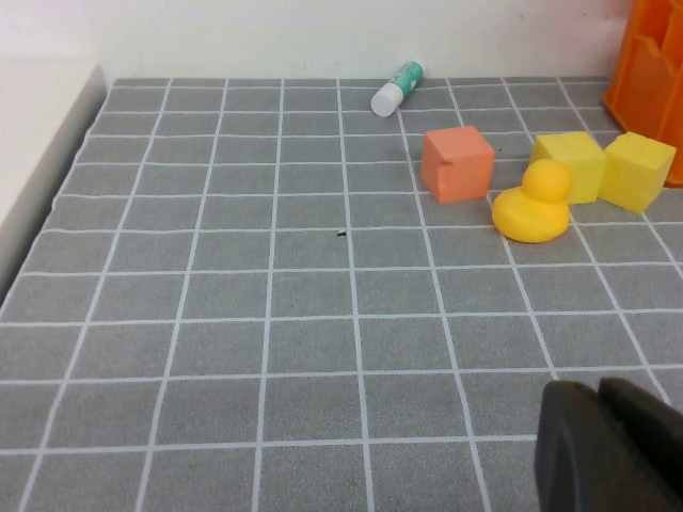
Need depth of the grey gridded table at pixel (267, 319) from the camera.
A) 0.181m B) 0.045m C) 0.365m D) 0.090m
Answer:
C
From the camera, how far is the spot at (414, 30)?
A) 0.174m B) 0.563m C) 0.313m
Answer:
B
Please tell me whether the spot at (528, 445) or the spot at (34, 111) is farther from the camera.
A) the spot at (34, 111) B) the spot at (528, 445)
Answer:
A
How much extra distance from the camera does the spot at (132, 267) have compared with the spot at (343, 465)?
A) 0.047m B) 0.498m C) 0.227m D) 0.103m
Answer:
D
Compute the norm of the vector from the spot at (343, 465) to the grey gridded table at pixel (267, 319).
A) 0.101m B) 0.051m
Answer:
A
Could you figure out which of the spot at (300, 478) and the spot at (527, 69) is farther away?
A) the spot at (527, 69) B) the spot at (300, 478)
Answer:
A
